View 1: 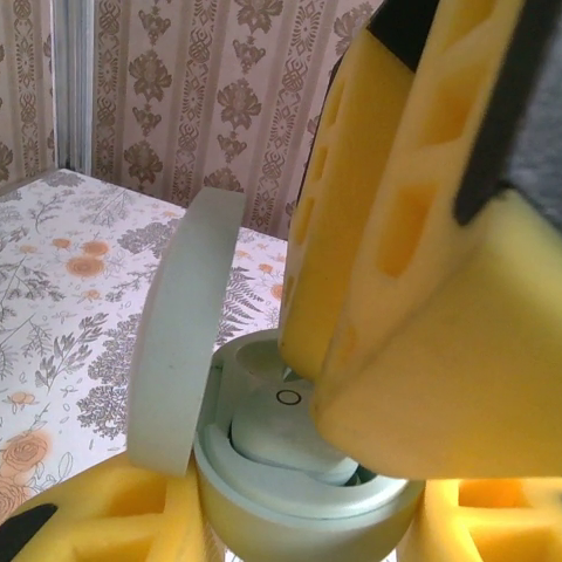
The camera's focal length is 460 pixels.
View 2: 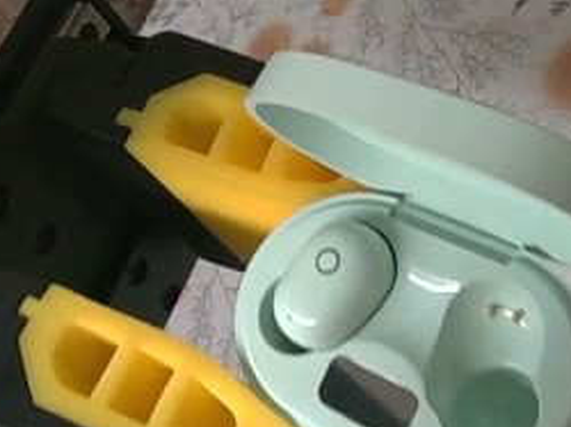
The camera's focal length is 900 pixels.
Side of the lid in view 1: left.
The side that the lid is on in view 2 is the right.
